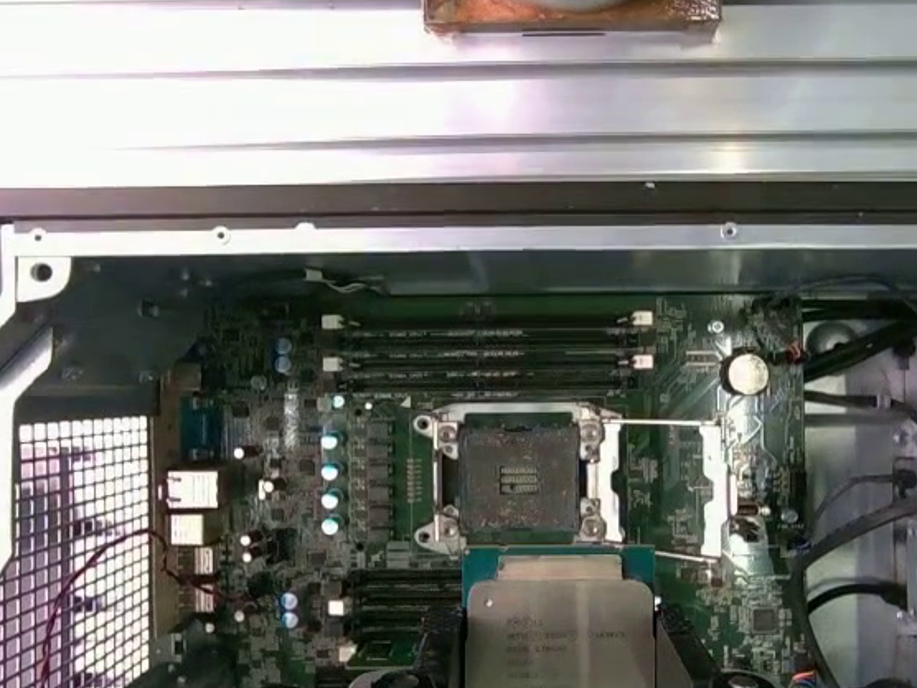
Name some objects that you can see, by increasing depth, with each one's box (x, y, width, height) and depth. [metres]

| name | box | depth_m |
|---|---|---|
| silver coin cell battery | [722, 353, 48, 43] | 0.322 |
| metal CPU socket | [414, 403, 209, 151] | 0.323 |

